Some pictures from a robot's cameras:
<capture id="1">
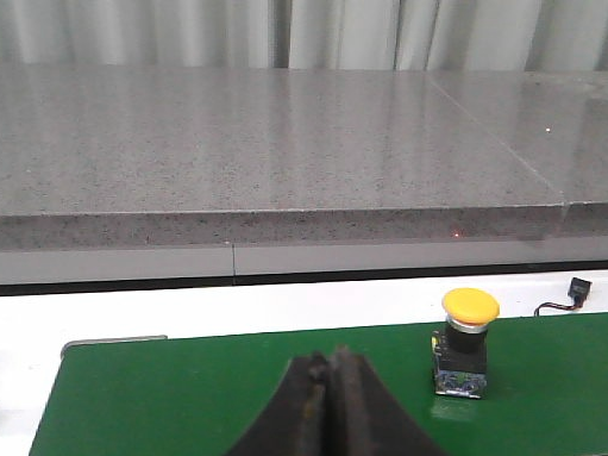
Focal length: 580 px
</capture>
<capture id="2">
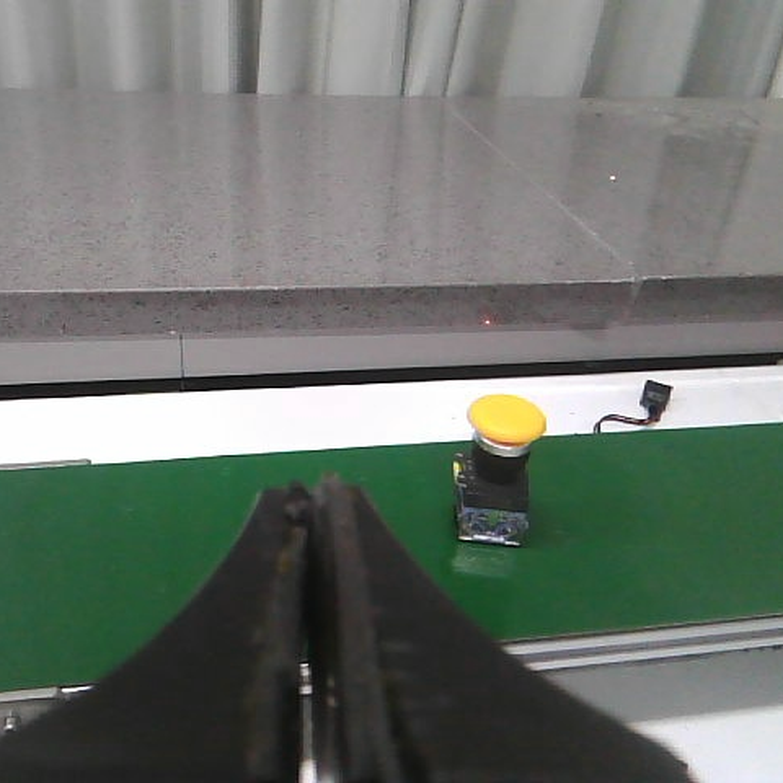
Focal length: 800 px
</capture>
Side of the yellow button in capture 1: right.
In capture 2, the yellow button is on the right.
